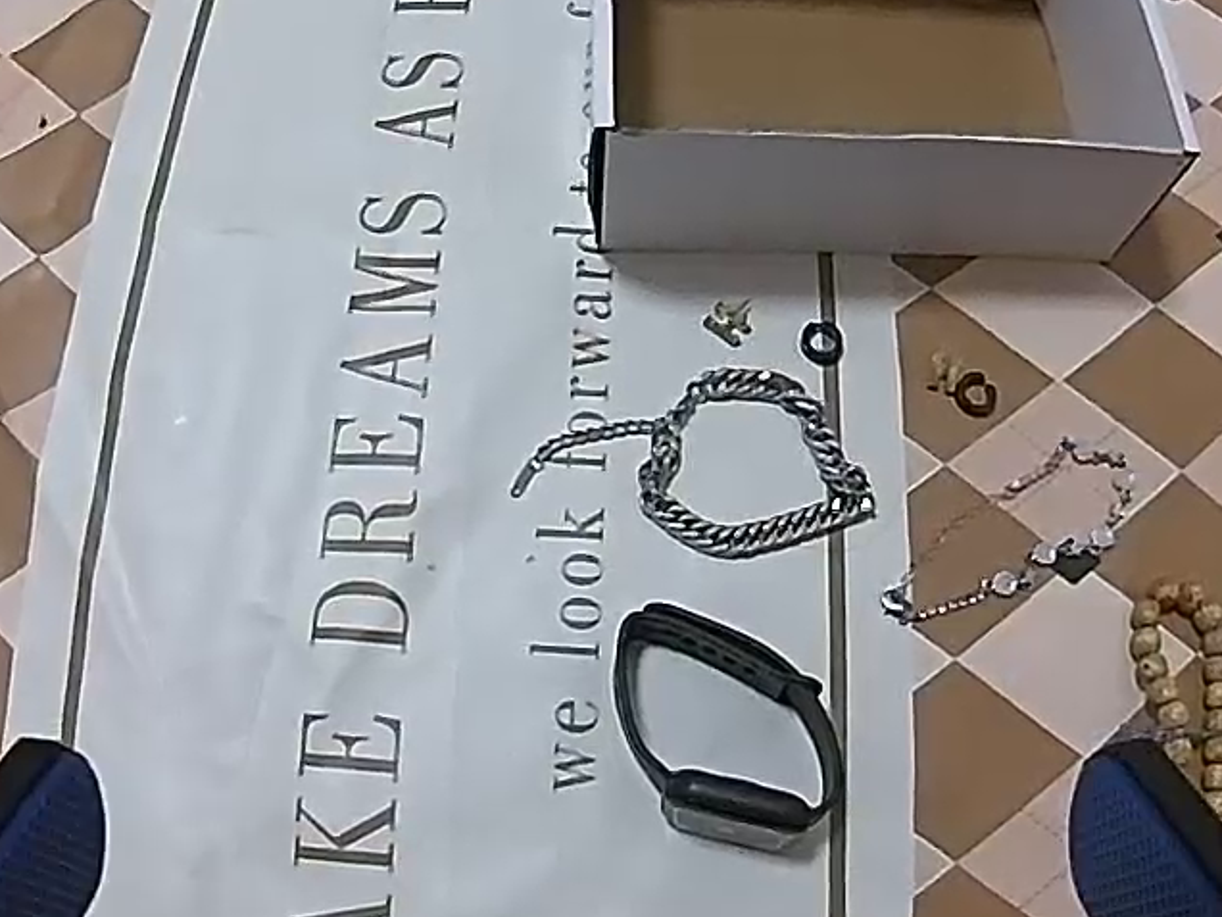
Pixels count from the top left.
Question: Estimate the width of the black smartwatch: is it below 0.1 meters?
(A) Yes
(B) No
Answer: A

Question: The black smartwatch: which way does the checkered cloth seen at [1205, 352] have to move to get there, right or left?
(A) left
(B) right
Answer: A

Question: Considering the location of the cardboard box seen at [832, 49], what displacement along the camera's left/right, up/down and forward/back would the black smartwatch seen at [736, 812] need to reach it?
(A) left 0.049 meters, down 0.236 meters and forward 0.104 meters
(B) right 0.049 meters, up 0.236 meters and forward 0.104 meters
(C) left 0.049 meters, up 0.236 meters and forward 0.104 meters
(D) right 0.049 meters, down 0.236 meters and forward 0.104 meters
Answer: B

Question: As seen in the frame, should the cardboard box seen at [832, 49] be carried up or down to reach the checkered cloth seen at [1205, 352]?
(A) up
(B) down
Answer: B

